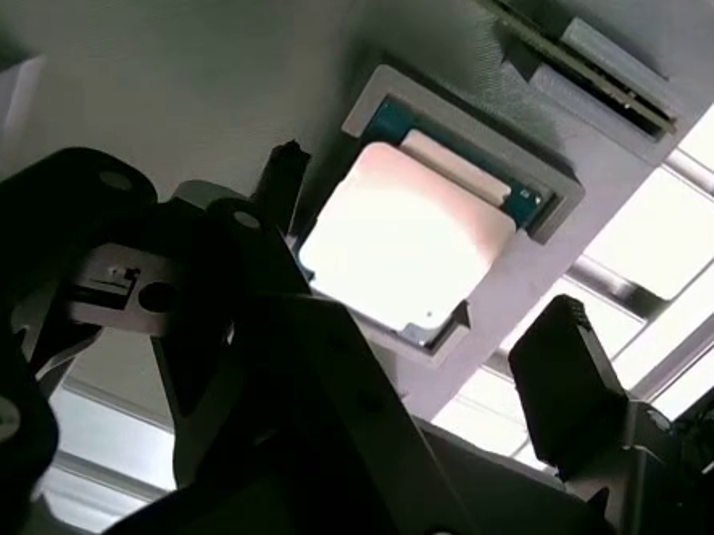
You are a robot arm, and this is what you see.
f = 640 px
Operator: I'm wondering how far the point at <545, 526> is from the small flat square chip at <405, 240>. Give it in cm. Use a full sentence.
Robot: Taking depth into account, the small flat square chip at <405, 240> and the point at <545, 526> are 8.4 cm apart.
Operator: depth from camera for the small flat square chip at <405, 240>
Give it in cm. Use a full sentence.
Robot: In this image, the depth of the small flat square chip at <405, 240> is roughly 15.6 cm.
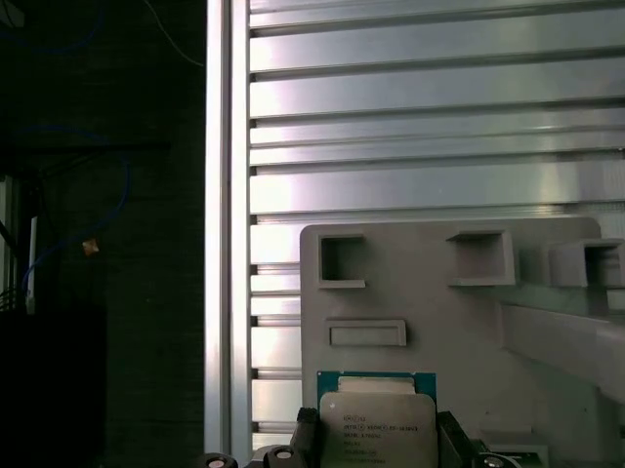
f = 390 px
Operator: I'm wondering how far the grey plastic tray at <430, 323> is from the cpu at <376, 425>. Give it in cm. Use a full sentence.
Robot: Taking depth into account, the cpu at <376, 425> and the grey plastic tray at <430, 323> are 15.7 cm apart.
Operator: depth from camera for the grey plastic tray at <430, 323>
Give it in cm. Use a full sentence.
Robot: In this image, the depth of the grey plastic tray at <430, 323> is roughly 28.3 cm.
